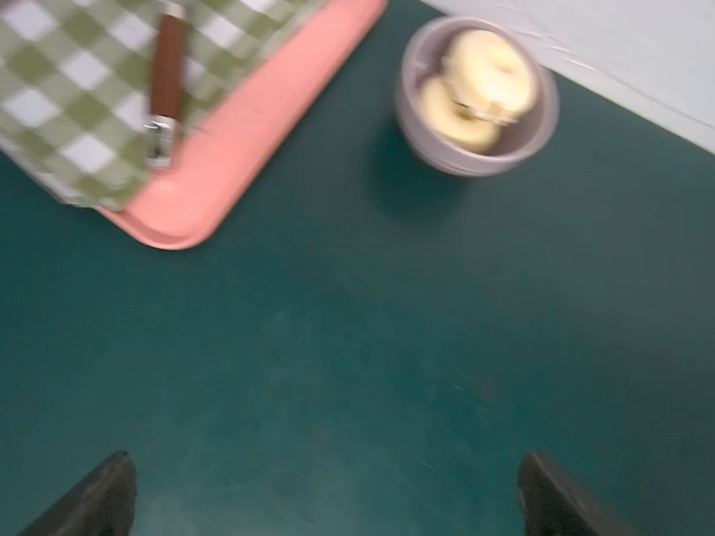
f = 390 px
Q: Measured from the camera, is the surface at (x=666, y=182) farther than the surface at (x=0, y=258)? (Y/N)
A: Y
Q: How far is the surface at (x=229, y=9) from where the picture was taken? In inches, please.
A: about 12.2 inches
Q: Of the surface at (x=63, y=140) and the surface at (x=360, y=123), which one is farther from the camera?
A: the surface at (x=360, y=123)
Q: Please verify whether the lens is less than 20 inches from the surface at (x=481, y=403). (Y/N)
A: Y
Q: The surface at (x=160, y=93) is how far from the camera? In inches, please.
A: about 10.7 inches
Q: The surface at (x=0, y=258) from the surface at (x=360, y=123), distance? In inches, please.
A: about 11.1 inches
